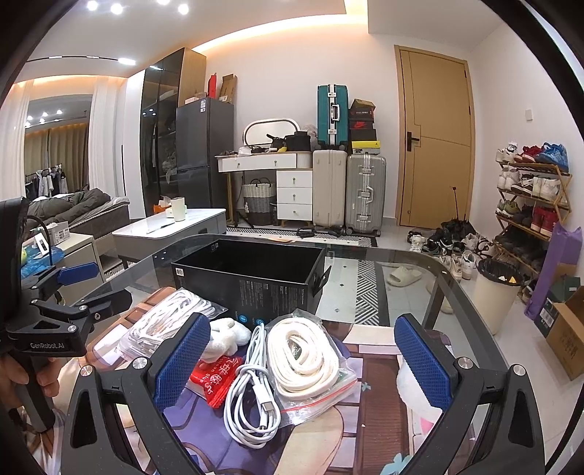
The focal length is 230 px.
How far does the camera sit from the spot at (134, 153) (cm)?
222.4 cm
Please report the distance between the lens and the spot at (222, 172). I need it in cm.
207.0 cm
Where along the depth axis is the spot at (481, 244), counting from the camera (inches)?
59.2 in
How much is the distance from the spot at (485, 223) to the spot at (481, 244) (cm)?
40.1 cm
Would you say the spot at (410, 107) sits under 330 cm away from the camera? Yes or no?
yes
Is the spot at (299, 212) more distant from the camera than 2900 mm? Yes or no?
no
